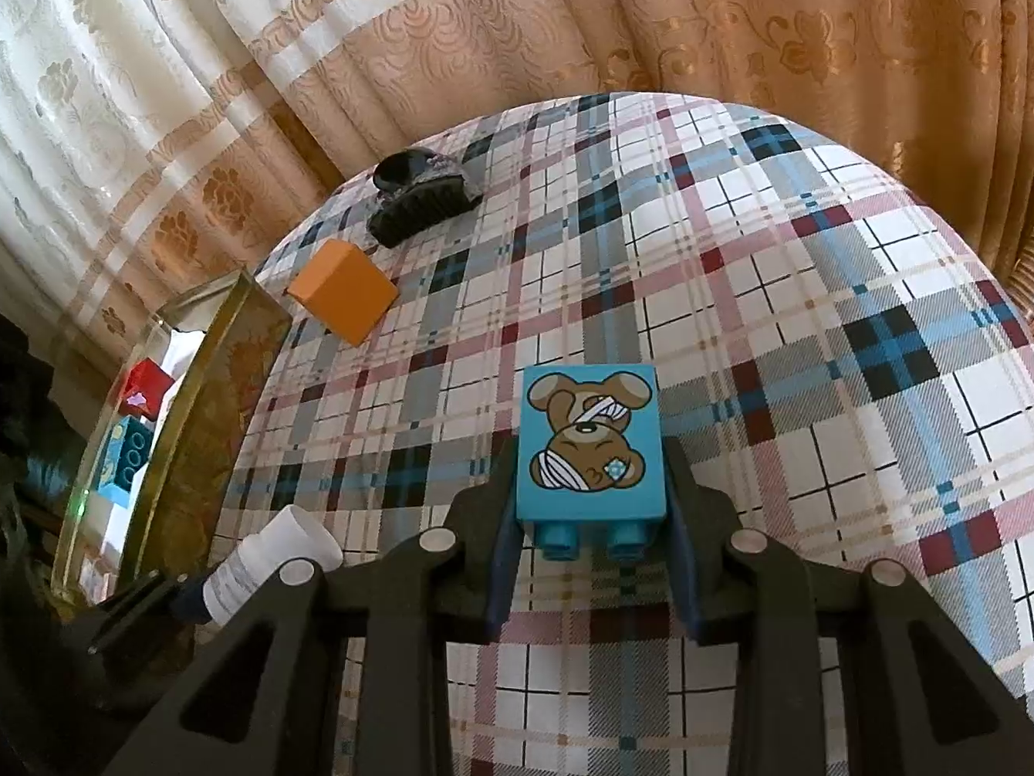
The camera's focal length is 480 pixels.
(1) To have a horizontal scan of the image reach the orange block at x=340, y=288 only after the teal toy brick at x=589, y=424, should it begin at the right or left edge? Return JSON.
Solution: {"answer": "right"}
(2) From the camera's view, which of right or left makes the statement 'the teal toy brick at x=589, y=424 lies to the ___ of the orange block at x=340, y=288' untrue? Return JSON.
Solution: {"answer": "left"}
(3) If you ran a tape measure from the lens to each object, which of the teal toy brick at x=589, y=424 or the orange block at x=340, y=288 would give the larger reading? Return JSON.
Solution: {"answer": "the orange block"}
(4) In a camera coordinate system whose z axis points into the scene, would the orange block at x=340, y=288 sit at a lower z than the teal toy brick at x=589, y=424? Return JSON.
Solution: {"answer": "no"}
